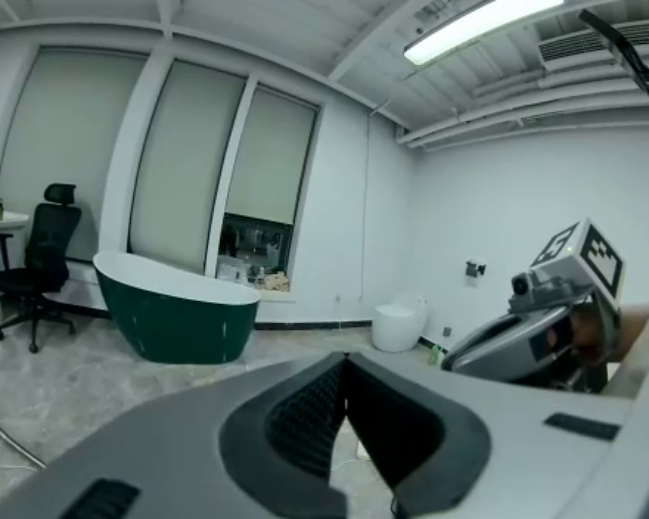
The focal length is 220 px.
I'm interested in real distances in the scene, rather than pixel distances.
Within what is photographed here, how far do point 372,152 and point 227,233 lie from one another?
1.932 m

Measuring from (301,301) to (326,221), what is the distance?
3.042 feet

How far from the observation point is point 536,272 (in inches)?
6.64

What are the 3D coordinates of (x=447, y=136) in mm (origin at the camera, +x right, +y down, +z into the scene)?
(1392, -1404, 2100)

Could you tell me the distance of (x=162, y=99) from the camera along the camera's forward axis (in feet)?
5.324

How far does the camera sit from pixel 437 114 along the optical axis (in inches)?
89.16

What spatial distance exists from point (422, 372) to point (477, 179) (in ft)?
8.857

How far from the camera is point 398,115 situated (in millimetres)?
2377

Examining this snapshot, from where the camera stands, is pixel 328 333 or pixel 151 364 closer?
pixel 151 364

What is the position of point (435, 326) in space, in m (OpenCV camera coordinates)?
(1.264, 0.788, 2.330)

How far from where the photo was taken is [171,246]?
1.968 m

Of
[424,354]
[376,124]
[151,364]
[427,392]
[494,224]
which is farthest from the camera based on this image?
[376,124]

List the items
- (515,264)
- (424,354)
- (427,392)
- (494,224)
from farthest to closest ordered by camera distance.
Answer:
(424,354)
(494,224)
(515,264)
(427,392)

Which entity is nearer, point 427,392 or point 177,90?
point 427,392

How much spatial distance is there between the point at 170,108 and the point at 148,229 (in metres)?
1.194

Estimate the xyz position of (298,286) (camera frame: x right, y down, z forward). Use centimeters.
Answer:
(-28.1, 29.8, 241.6)

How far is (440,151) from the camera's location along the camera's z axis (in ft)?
8.147

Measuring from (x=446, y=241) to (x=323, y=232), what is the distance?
1422 millimetres

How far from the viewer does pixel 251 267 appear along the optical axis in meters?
2.361

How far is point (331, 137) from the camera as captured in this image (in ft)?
7.514

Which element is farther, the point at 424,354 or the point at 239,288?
the point at 424,354

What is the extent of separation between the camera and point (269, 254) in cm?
243.8

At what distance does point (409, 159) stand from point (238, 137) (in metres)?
2.195
